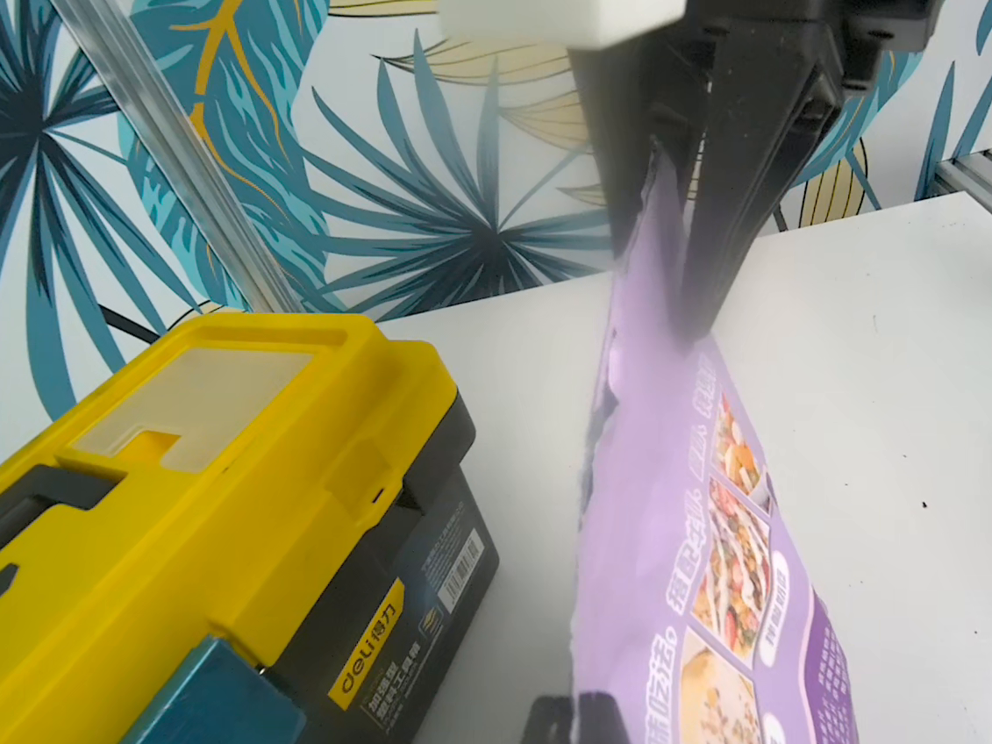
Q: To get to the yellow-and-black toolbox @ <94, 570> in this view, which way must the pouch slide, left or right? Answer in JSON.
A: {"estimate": "left"}
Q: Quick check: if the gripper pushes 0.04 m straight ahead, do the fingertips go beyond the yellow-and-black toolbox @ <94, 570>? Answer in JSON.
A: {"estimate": false}
